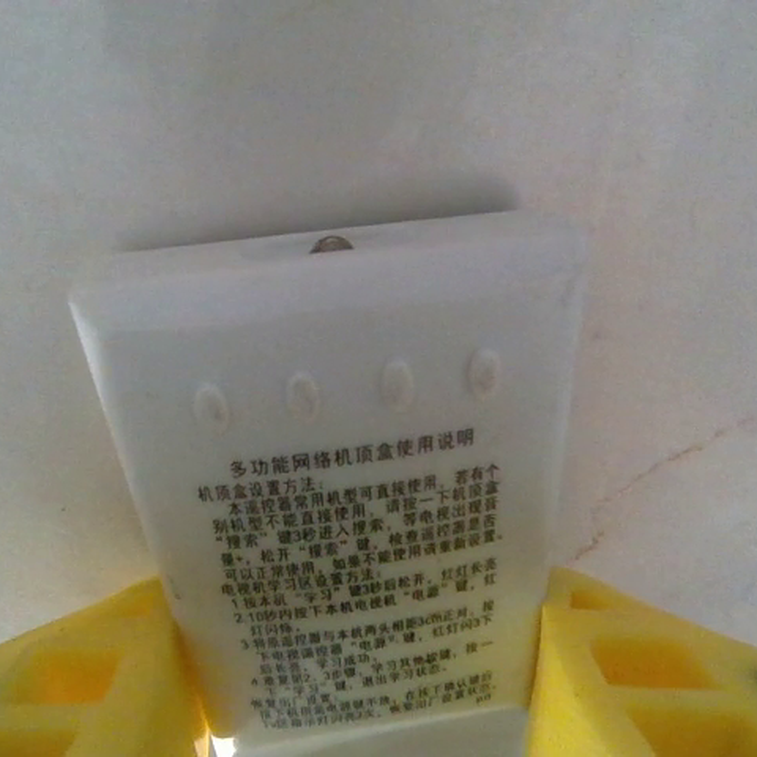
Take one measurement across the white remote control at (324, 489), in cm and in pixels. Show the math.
Real span ~ 4.5 cm
Edges: (137, 511), (560, 462)
Apparent span = sqrt((560 - 137)**2 + (511 - 462)**2) = 426 px
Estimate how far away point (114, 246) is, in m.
0.07
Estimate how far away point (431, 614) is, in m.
0.07
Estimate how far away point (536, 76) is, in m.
0.06
